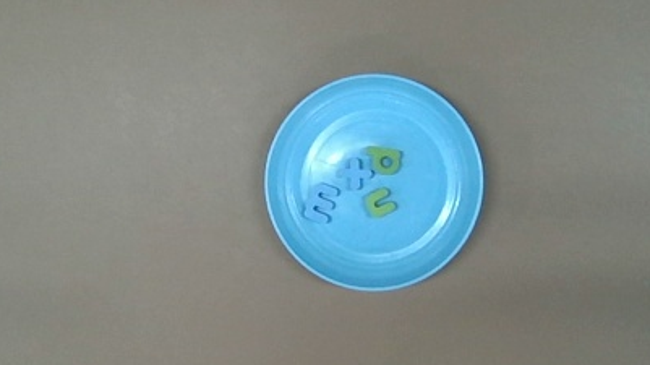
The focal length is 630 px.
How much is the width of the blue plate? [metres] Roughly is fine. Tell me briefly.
Best guess: 0.20m.

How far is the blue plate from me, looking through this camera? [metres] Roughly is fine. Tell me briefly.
Close to 0.59m.

